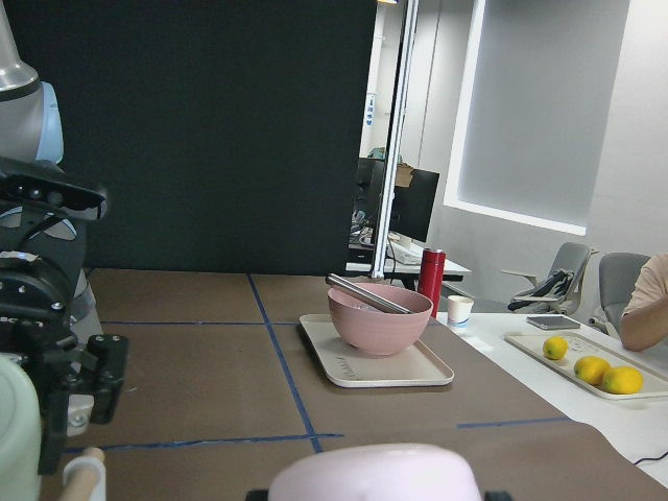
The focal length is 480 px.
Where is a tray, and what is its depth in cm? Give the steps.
Pixel: (349, 367)
Endpoints: (311, 344), (447, 382)
Size in the image = sqrt((447 - 311)**2 + (382 - 344)**2) = 141 px
Real size ~ 25.2 cm
Depth = focal length * real size / size in the image = 480 * 25.2 / 141 = 85.8 cm
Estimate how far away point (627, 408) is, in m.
1.000
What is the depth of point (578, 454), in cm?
63.3
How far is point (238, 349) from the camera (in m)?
0.845
